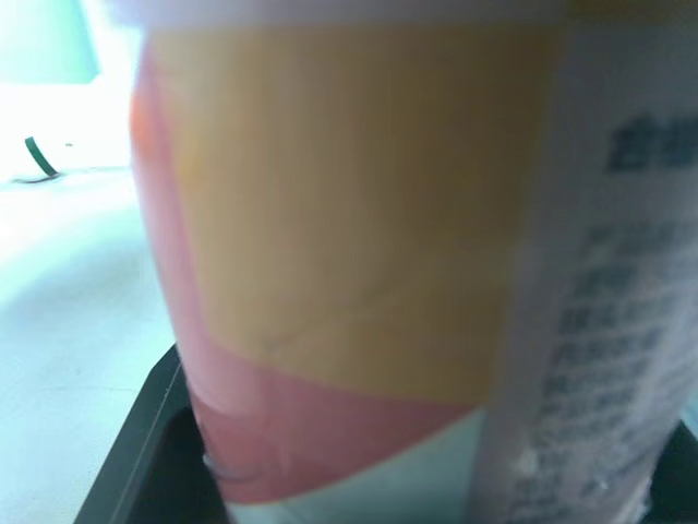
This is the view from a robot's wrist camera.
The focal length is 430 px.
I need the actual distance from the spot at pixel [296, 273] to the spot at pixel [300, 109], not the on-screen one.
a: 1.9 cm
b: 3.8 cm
a
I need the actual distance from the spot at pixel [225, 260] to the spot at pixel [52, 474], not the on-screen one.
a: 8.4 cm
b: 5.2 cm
a
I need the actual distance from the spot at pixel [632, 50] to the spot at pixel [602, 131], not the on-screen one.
0.8 cm
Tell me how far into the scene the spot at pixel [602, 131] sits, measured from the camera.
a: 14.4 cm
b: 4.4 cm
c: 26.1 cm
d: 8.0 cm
b
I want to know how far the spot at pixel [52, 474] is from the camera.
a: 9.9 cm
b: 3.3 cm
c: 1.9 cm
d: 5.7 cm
a
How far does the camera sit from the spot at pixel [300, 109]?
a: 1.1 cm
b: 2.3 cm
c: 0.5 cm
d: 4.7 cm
d
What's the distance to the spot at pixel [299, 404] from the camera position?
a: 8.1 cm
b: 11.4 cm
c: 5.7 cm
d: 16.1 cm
c
